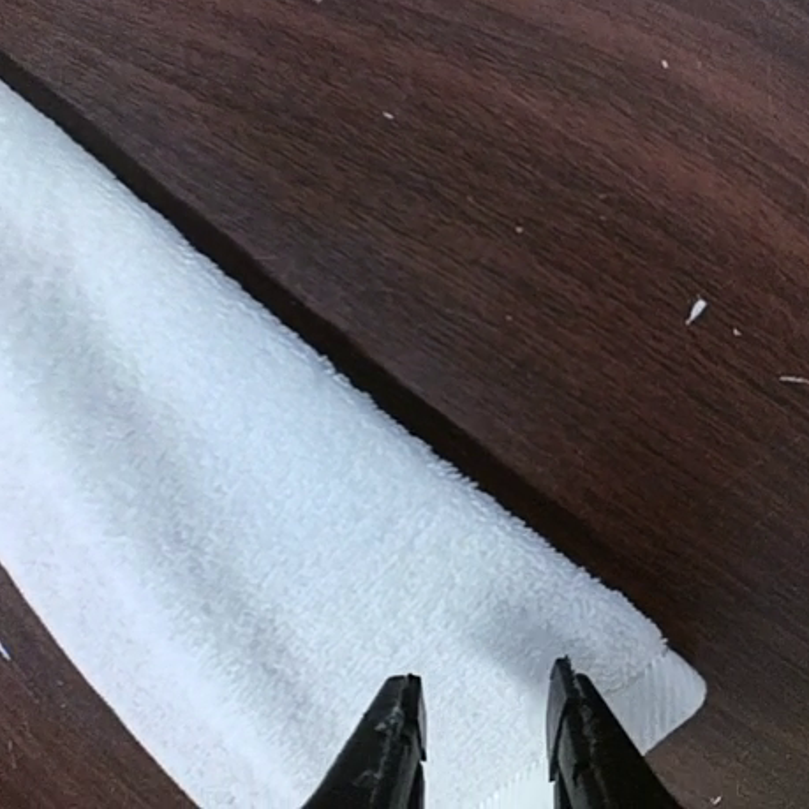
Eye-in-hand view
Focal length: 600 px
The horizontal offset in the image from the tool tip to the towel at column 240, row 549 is 0.05 metres left.
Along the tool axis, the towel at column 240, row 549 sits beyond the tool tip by 0.03 metres.
